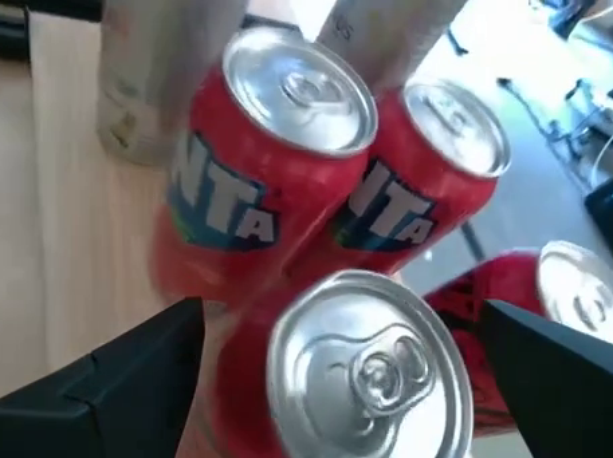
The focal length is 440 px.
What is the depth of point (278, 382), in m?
0.081
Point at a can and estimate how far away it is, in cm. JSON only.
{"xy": [266, 174], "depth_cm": 13.1}
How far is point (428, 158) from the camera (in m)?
0.160
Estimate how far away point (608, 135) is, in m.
2.796
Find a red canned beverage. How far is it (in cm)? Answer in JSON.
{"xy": [554, 280], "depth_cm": 14.5}
